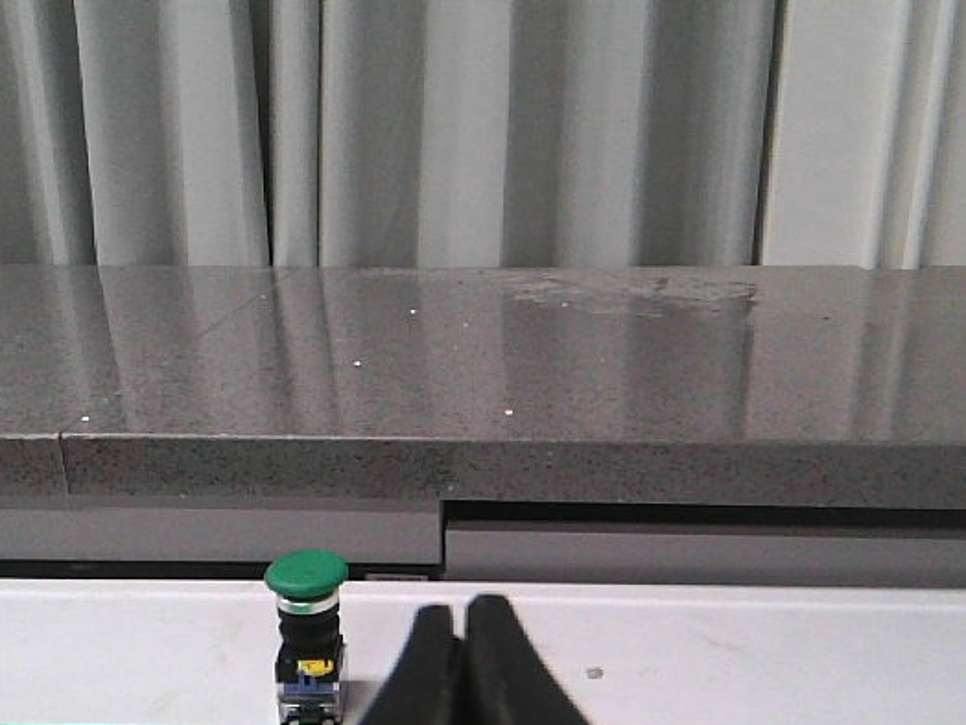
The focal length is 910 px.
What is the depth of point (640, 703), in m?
0.455
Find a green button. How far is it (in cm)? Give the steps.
Pixel: (305, 572)
Edges: (264, 574), (345, 574)
Span in the image = 345 - 264 = 81 px
Actual span ≈ 3.8 cm
Distance = focal length × actual span / span in the image = 910 × 3.8 / 81 = 42.7 cm
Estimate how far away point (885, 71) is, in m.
1.017
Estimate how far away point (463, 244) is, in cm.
113.5
